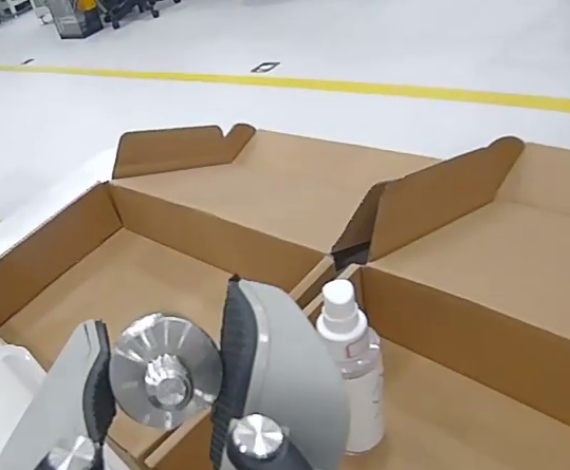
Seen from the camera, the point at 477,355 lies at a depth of 14 inches.
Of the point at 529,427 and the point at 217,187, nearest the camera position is the point at 529,427.
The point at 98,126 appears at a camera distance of 103 inches.
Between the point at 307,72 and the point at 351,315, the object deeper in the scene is the point at 307,72.
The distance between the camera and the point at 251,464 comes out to 3 inches.
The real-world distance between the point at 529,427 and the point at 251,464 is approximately 12 inches.
